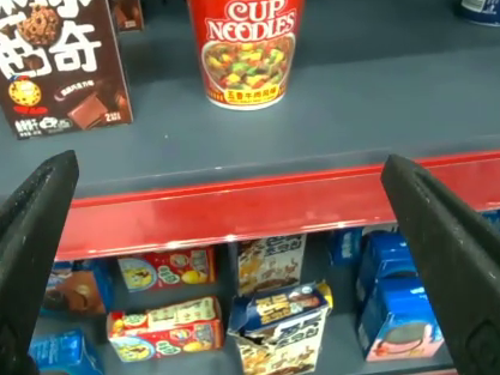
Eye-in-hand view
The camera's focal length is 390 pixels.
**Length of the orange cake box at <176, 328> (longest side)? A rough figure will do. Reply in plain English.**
14 centimeters, roughly.

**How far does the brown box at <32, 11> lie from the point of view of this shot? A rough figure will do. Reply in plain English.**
Roughly 21 centimeters from the viewpoint.

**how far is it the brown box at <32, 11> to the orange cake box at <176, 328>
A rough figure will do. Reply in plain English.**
Close to 38 centimeters.

